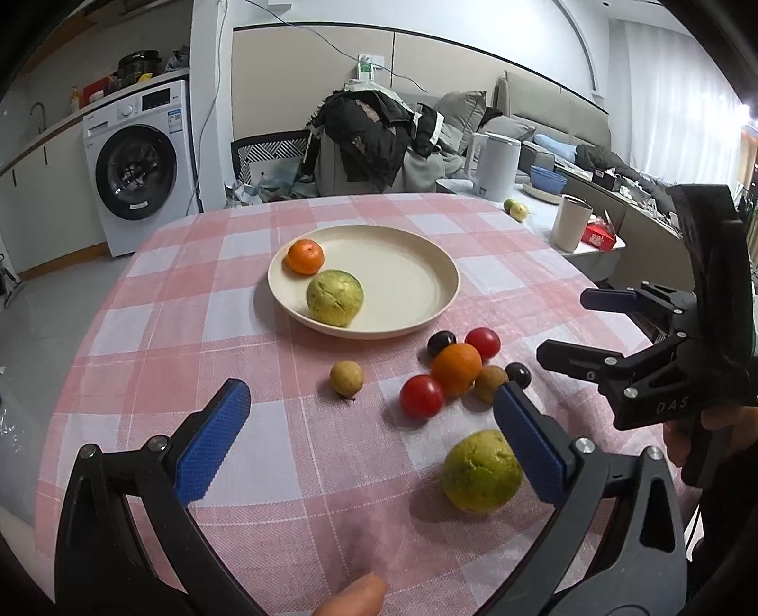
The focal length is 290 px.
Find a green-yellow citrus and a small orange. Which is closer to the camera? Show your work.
Green-yellow citrus: pixel (335, 299), depth ≈ 27.3 cm
Small orange: pixel (306, 256), depth ≈ 36.1 cm
Compare the depths: 27.3 < 36.1
Closer to the camera: green-yellow citrus
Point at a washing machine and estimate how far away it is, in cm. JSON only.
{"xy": [138, 166], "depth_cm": 117.5}
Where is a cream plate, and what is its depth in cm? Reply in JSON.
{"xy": [408, 280], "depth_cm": 38.1}
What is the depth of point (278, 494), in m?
0.165
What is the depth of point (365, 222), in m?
0.526
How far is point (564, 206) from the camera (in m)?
0.718
